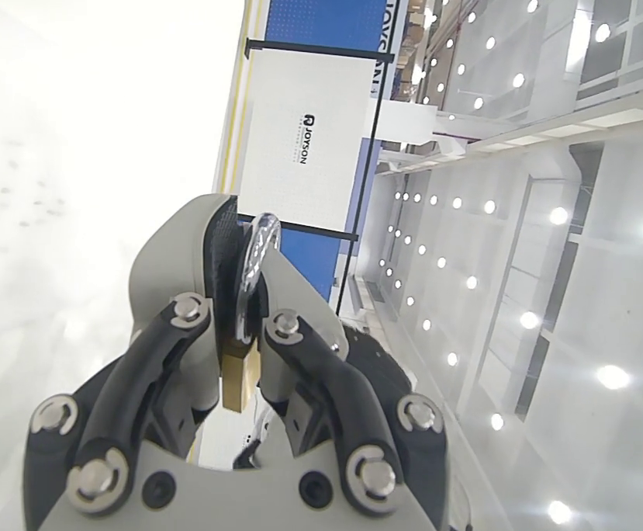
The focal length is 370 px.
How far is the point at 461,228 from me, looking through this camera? approx. 817.2 centimetres
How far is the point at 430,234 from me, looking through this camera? approx. 824.4 centimetres
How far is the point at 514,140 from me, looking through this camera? approx. 613.1 centimetres
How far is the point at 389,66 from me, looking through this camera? approx. 296.2 centimetres
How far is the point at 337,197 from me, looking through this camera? approx. 318.8 centimetres
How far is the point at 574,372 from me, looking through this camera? approx. 607.7 centimetres
